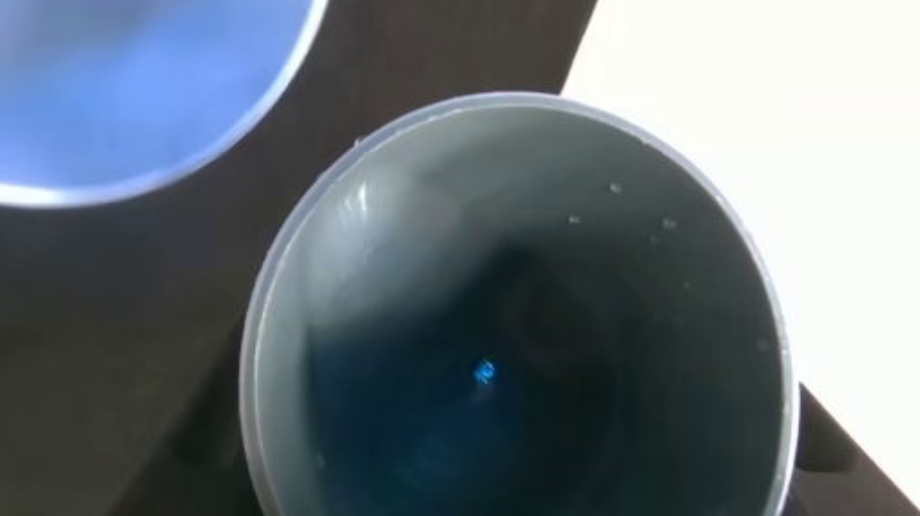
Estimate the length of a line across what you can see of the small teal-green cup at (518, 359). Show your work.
Actual size ≈ 6.9 cm
Opposite edges: (243, 359), (786, 359)
Size in pixels = 786 − 243 = 543 px
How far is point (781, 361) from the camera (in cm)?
7.5
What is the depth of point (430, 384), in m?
0.143
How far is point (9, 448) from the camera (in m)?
0.221
